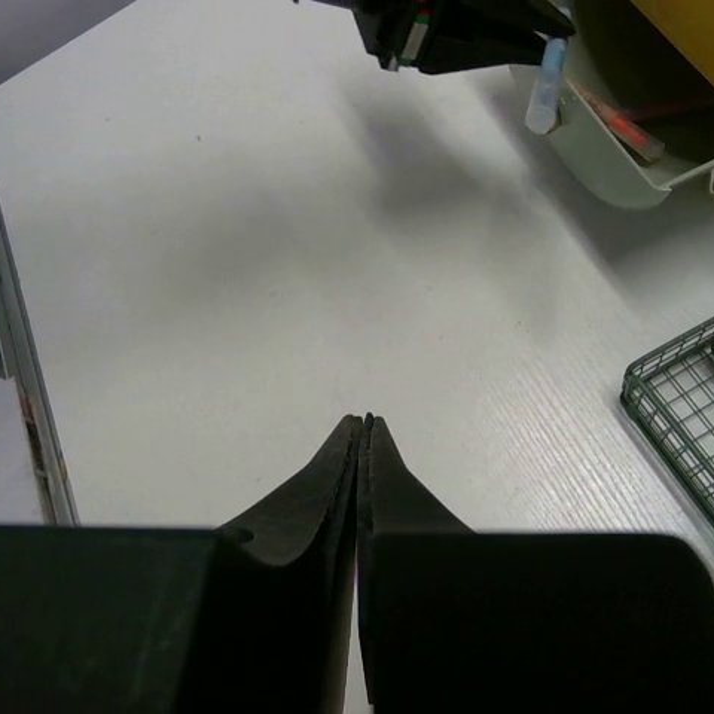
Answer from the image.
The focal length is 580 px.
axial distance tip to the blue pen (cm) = 23.3
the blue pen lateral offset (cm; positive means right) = 9.1
